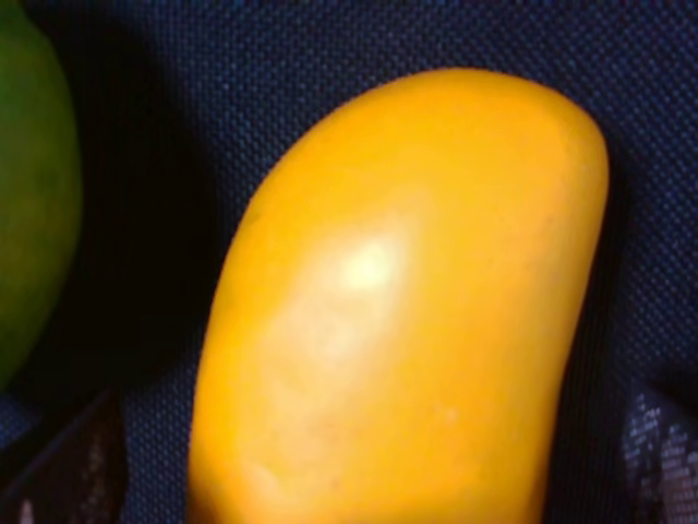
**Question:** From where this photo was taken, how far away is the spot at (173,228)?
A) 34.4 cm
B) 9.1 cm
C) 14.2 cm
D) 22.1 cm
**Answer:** C)

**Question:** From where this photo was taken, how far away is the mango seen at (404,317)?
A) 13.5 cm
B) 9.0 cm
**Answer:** B)

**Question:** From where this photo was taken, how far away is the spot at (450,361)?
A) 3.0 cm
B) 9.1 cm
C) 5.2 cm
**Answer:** B)

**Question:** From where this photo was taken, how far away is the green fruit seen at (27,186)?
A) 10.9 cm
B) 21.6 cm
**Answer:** A)

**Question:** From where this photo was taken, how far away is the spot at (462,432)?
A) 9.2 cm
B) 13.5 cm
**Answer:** A)

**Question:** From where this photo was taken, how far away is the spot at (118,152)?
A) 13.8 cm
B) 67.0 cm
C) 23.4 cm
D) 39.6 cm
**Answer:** A)

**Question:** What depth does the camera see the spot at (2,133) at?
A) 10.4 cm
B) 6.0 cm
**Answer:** A)

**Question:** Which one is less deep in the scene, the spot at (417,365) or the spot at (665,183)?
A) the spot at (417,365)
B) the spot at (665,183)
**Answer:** A)

